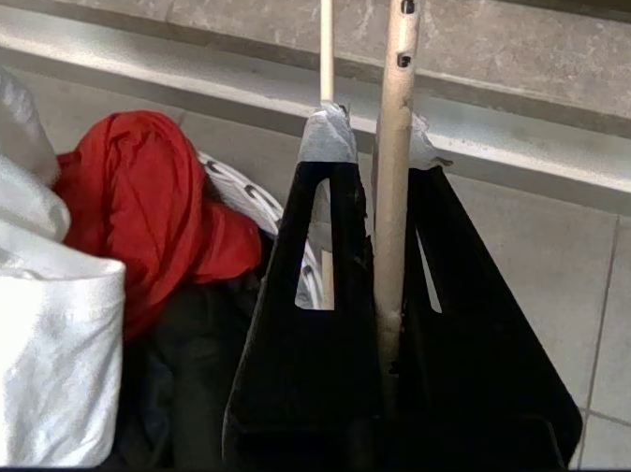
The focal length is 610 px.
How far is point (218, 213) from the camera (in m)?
0.499
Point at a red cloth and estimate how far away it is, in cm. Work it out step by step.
Pixel: (148, 221)
Opposite edges: (93, 127), (188, 279)
Apparent span = sqrt((188 - 93)^2 + (279 - 127)^2) = 179 px
Real span: about 13.4 cm
Depth = focal length * real span / apparent span = 610 * 13.4 / 179 = 45.7 cm
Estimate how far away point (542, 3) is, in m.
0.544
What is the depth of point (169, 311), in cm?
46.1
